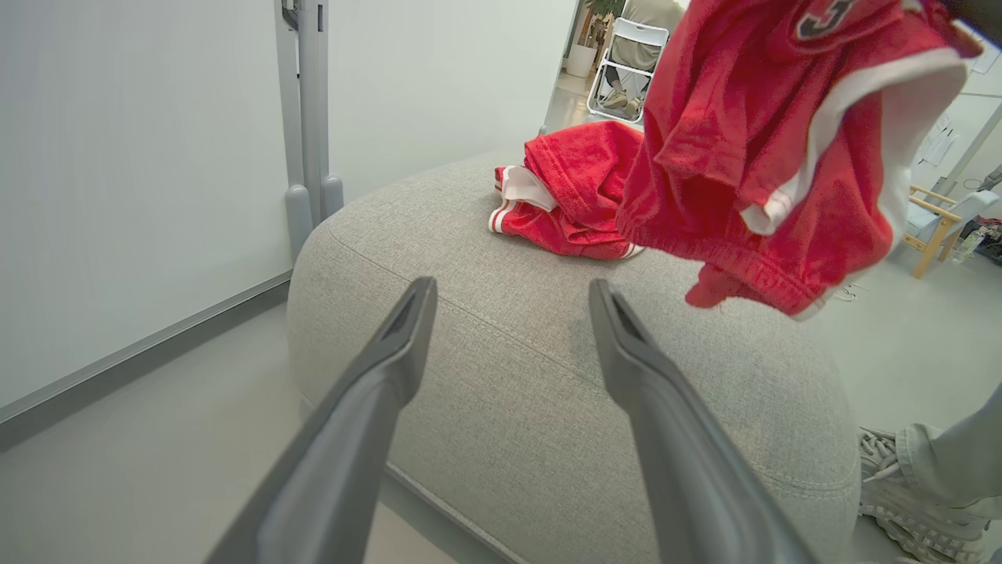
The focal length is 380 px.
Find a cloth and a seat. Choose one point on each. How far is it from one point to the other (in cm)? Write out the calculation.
Cloth: at (805, 87), depth ~ 17.1 cm
Seat: at (513, 451), depth ~ 29.7 cm
Difference across the image ~ 26.1 cm
Depth difference = 29.7 - 17.1 = 12.6 cm
Straight-line distance = sqrt(difference across the image**2 + depth difference**2) = sqrt(26.1**2 + 12.6**2) = 29.0 cm
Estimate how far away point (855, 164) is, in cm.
18.1
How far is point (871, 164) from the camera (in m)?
0.176
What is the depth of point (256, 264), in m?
0.609
